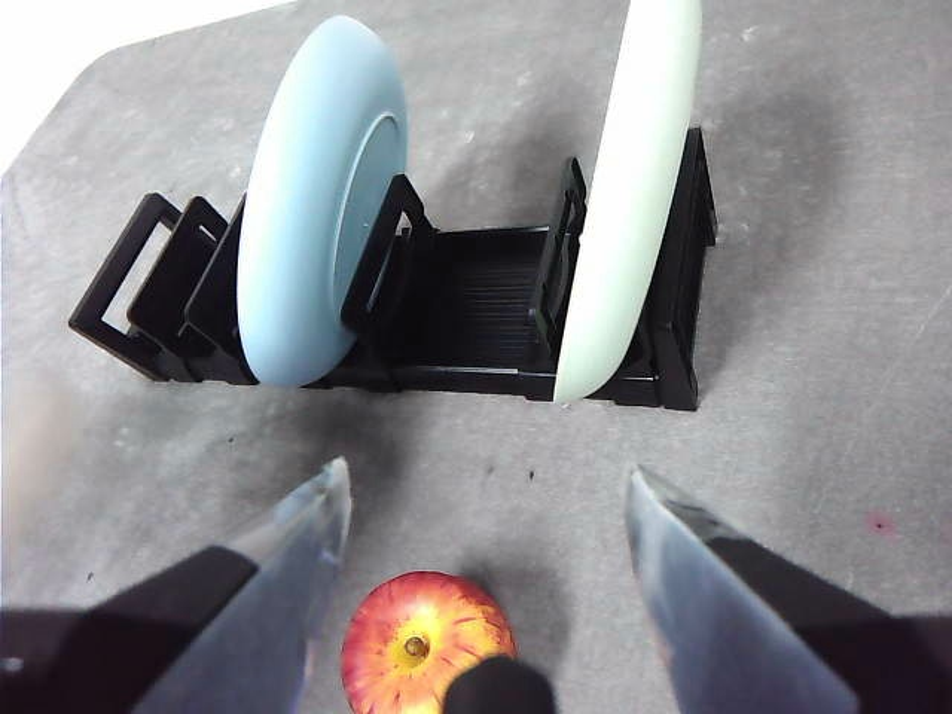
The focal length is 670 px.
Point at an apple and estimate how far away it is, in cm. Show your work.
Position in the image: (424, 628)
Opposite edges: (344, 642), (513, 642)
Span in the image = 513 − 344 = 169 px
Real span ≈ 7.1 cm
Depth = focal length × real span / span in the image = 670 × 7.1 / 169 = 28.1 cm
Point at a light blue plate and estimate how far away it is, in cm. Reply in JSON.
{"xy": [332, 149], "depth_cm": 29.2}
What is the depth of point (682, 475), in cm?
32.8
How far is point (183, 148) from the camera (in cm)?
68.8
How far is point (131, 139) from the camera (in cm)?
74.3
